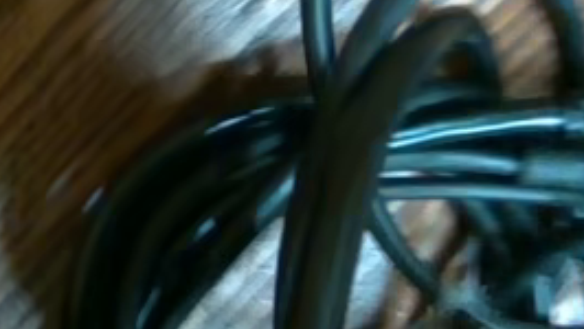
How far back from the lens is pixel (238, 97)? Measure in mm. Around 103mm
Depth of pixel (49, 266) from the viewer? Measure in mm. Around 102mm
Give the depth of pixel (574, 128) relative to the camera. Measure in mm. Around 110mm
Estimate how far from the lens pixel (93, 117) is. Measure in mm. Around 95mm
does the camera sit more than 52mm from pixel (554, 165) Yes
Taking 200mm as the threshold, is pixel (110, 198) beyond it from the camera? No
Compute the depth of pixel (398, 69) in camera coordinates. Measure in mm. Around 91mm
